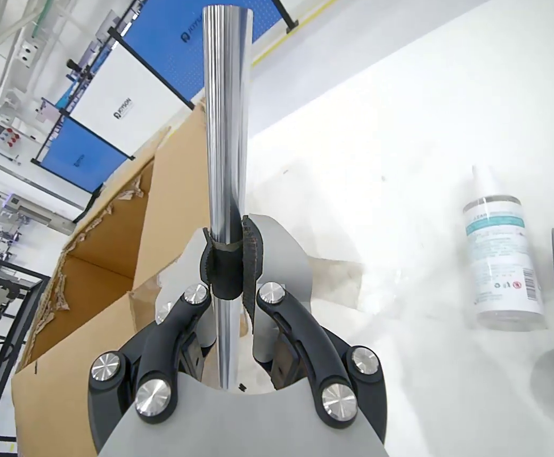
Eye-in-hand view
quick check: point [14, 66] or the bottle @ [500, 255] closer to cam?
bottle @ [500, 255]
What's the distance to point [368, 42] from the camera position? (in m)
1.572
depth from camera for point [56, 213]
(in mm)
3771
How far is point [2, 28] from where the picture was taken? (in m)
2.658
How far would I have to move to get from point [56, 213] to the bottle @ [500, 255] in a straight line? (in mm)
5183
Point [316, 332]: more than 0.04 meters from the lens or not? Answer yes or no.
Yes
